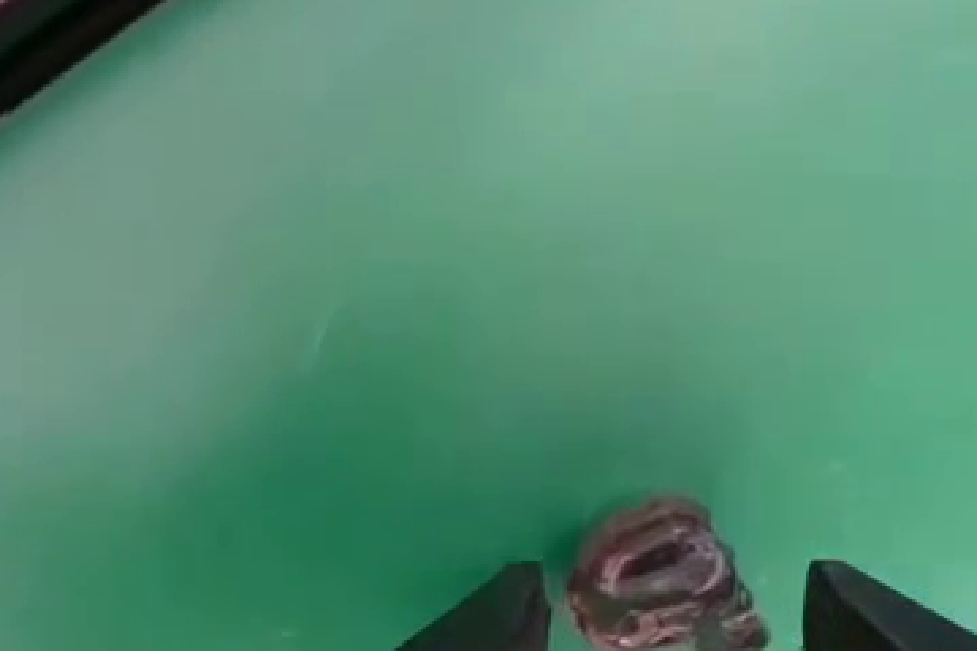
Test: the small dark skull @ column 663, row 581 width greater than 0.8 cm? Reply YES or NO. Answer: YES
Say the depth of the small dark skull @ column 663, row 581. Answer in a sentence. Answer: The z-distance from the camera to the small dark skull @ column 663, row 581 is 4.1 in.
